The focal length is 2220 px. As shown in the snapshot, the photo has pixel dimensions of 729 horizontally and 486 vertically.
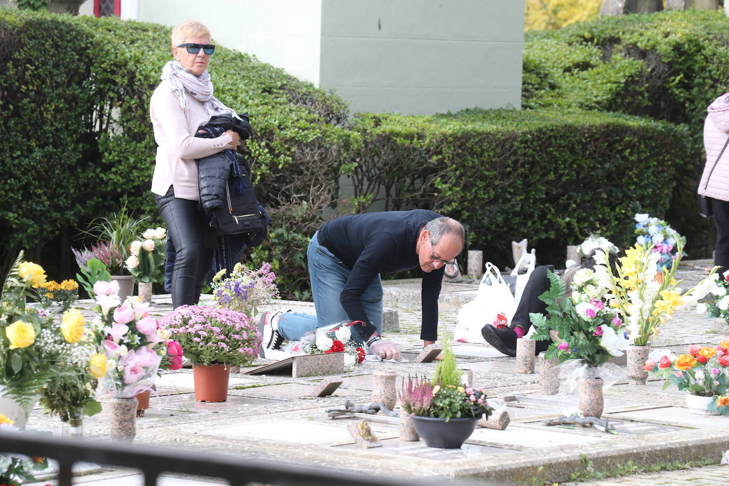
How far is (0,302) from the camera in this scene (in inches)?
325

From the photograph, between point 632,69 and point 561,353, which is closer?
point 561,353

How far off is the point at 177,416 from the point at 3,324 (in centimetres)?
235

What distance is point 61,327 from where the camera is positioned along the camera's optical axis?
795cm

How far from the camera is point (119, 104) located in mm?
22687

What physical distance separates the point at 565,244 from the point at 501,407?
54.7ft

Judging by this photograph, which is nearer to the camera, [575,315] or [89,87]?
[575,315]

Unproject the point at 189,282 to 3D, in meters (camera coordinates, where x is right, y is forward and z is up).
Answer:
(-1.05, 13.33, -0.24)

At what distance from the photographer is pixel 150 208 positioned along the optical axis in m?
22.8

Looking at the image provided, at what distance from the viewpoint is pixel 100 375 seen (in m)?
8.06

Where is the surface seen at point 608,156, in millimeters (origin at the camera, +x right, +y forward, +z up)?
(2856, 26031, 1010)

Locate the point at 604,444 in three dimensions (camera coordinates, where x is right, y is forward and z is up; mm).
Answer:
(991, 9195, -833)

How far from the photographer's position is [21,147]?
21.0m

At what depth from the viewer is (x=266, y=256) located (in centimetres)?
2116

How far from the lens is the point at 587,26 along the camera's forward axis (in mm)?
32750

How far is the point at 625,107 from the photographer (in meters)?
29.8

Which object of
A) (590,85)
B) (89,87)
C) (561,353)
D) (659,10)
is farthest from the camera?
(659,10)

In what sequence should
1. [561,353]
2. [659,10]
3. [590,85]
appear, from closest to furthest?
1. [561,353]
2. [590,85]
3. [659,10]

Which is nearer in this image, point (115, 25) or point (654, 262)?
point (654, 262)

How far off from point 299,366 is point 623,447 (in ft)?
13.4

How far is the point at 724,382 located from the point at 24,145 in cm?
1121

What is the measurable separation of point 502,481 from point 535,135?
16.6 metres

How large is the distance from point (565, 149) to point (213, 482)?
17962 mm
